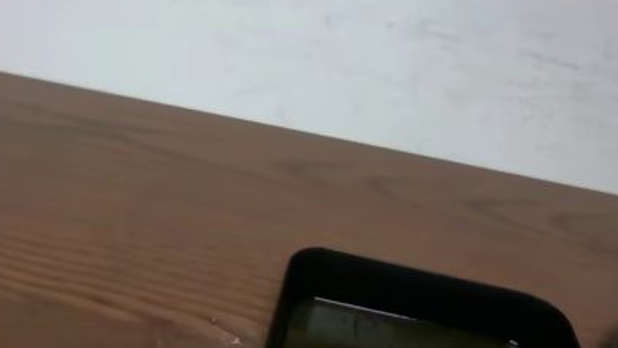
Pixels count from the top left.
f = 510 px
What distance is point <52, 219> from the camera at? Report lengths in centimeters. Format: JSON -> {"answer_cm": 38.5}
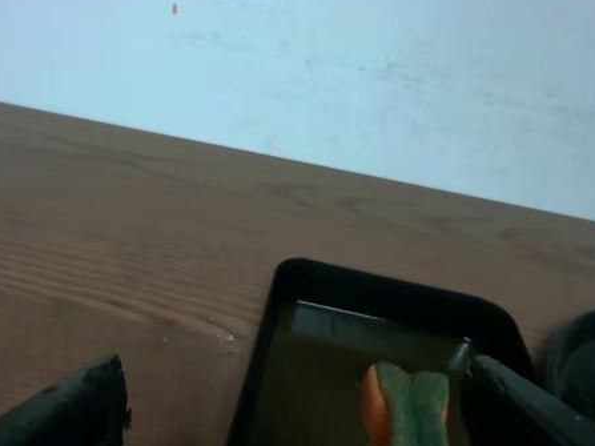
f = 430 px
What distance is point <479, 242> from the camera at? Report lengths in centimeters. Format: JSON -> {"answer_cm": 50.4}
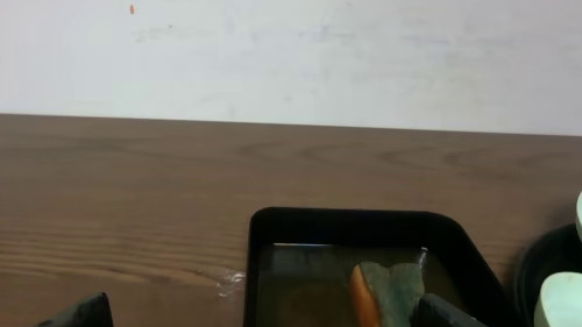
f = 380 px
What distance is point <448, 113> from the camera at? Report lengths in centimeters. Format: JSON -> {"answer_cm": 61.7}
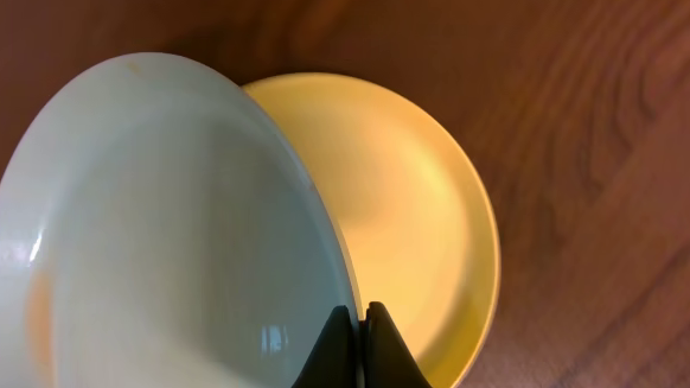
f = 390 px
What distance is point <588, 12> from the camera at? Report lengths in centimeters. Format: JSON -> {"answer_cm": 22.2}
